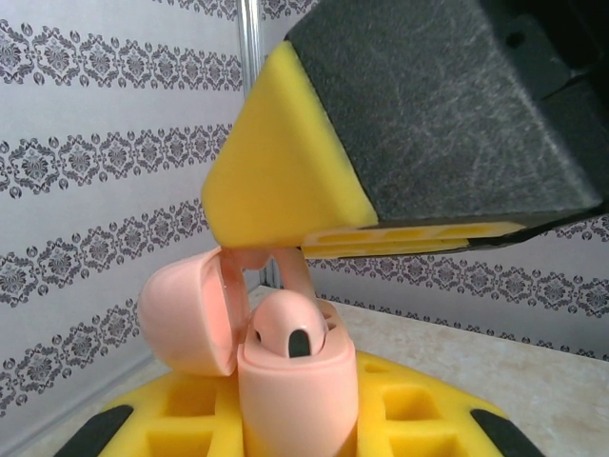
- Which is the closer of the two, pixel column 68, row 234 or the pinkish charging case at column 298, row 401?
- the pinkish charging case at column 298, row 401
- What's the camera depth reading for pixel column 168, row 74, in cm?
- 64.0 centimeters
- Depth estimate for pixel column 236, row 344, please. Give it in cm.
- 7.0 centimeters
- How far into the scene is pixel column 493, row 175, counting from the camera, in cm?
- 5.6 centimeters
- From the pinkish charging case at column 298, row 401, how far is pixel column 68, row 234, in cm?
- 56.9 centimeters
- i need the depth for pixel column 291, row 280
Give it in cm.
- 7.8 centimeters
